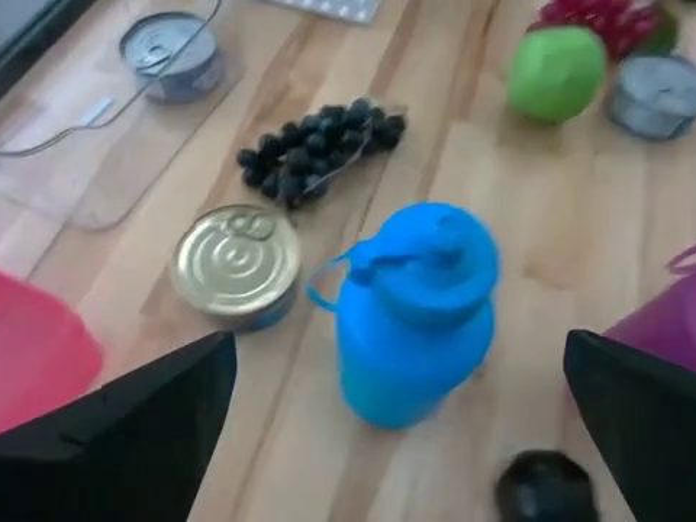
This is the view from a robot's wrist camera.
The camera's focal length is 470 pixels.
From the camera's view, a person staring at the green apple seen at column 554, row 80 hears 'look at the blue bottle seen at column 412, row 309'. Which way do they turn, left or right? left
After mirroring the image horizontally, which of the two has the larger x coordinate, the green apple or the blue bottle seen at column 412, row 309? the blue bottle
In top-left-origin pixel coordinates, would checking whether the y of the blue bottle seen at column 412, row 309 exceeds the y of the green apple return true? yes
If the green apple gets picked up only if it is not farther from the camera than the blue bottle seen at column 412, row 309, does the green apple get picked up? no
